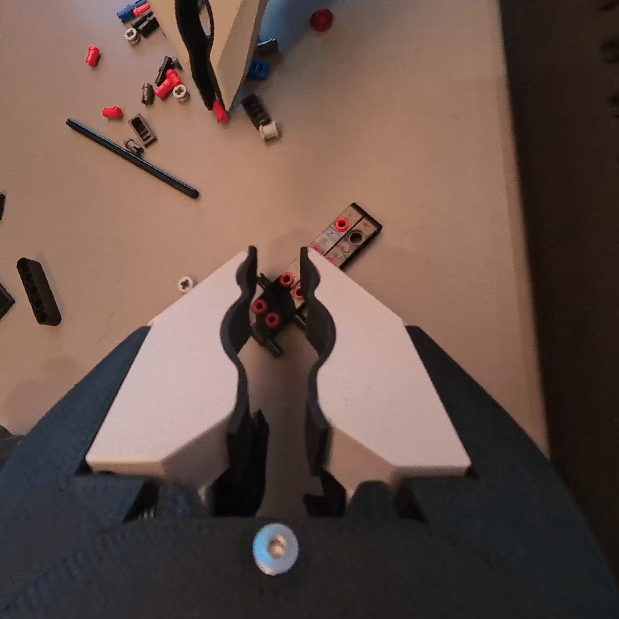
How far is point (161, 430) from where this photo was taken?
6.8cm

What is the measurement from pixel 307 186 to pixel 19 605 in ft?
0.521

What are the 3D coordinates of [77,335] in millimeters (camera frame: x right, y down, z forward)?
(-116, 12, 174)

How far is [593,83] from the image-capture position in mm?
137

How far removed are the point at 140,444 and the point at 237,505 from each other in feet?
0.332

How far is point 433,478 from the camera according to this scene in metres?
0.066

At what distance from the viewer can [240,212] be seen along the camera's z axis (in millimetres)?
171

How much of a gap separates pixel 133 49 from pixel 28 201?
0.104m

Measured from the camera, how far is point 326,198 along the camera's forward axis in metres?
0.166

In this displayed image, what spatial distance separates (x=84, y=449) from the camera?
6.3 cm

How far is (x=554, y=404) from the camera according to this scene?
13.5 centimetres

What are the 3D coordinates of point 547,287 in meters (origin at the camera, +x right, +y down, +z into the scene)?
(0.083, -0.009, 0.139)

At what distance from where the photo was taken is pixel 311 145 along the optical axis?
17.0cm

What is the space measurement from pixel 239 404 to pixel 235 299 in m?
0.037

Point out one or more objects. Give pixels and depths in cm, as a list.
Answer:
- black five-hole beam (38,291): 17.2 cm
- long black axle (131,158): 17.8 cm
- beige table (387,137): 16.5 cm
- red pin (220,114): 17.4 cm
- black beam assembly (275,306): 15.6 cm
